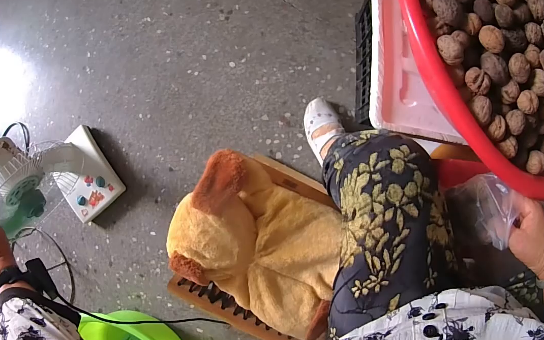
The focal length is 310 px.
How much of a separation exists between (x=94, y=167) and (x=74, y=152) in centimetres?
9.3

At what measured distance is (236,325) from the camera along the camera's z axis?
0.51m

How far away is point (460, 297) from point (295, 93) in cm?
63.3

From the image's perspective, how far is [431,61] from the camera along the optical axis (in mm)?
310

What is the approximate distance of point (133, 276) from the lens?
2.818 feet

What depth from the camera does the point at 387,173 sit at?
0.31 metres

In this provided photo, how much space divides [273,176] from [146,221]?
52.1cm

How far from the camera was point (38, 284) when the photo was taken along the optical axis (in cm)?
35.5

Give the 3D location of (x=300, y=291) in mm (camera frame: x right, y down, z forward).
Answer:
(46, 182, 446)

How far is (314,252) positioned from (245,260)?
3.89 inches

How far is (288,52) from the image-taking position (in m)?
0.80

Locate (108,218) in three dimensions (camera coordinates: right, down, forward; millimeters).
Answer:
(-491, 149, 850)

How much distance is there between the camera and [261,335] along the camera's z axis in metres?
0.50

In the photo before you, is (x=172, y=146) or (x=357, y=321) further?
(x=172, y=146)

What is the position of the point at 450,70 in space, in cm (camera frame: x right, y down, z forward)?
(21.9, -11.8, 32.0)

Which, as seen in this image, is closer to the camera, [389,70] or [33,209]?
[389,70]

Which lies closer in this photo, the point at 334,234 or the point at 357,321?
the point at 357,321

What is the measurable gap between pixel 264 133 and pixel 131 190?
415 mm

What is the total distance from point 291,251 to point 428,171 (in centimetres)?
22.2

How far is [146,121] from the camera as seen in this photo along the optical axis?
0.82m

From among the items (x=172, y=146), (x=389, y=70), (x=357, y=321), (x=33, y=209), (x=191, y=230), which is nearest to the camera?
(x=357, y=321)

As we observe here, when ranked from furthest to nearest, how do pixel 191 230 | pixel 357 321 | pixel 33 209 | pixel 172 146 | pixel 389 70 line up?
pixel 172 146, pixel 33 209, pixel 389 70, pixel 191 230, pixel 357 321

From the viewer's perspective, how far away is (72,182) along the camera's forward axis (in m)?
0.70
